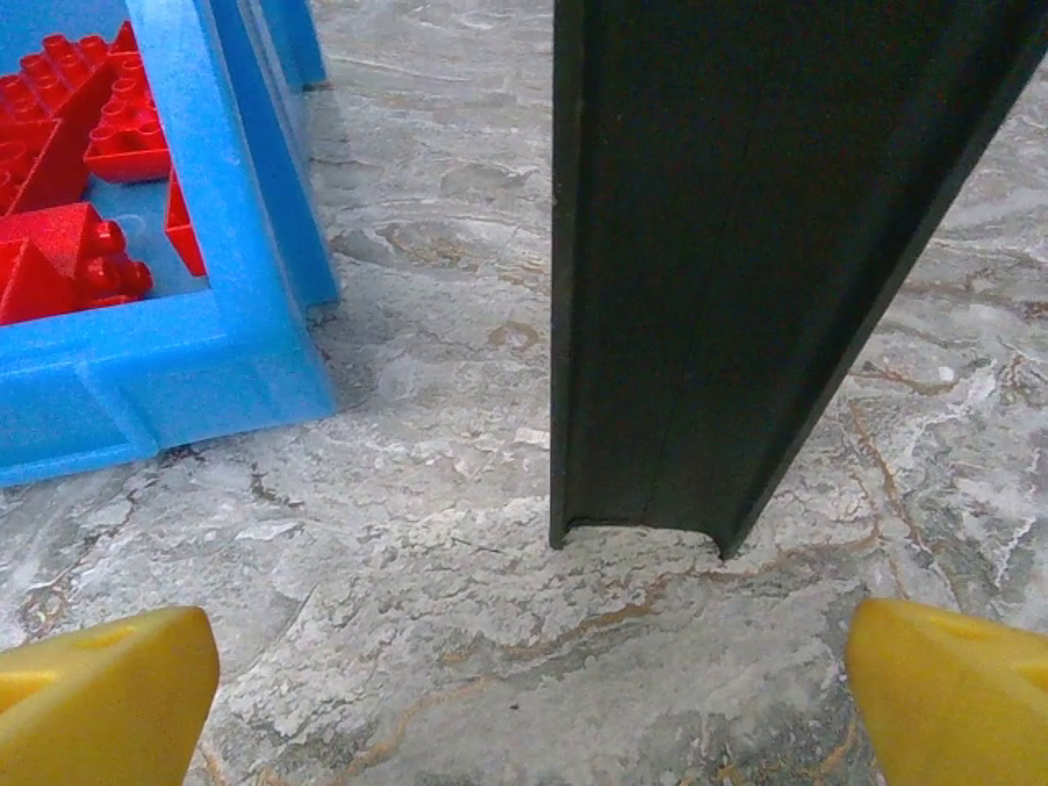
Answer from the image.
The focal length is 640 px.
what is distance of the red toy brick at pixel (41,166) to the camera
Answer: 0.21 metres
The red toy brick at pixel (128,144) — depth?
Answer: 0.23 metres
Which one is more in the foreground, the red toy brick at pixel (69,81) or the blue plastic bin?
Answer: the blue plastic bin
